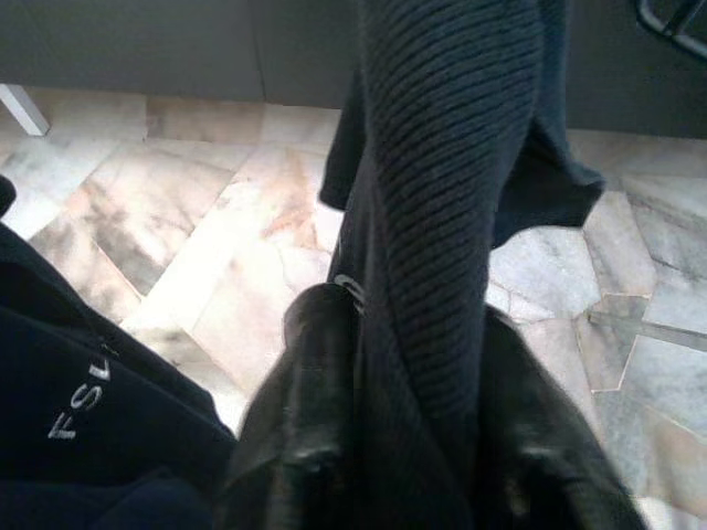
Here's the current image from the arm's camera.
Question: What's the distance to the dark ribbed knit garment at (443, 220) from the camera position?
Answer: 5.6 cm

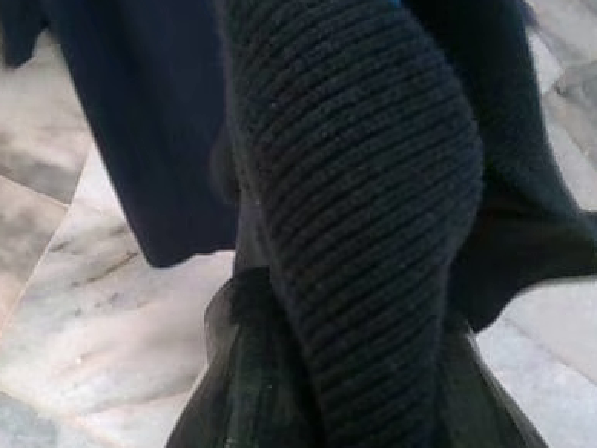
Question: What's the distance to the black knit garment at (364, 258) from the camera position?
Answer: 5.8 cm

